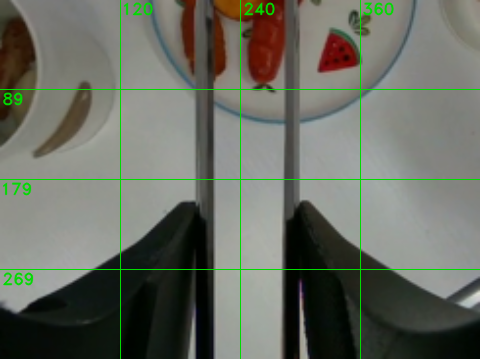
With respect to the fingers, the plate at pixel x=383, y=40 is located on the right.
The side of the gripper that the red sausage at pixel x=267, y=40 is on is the right.
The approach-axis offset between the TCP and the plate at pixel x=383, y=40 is 23 centimetres.
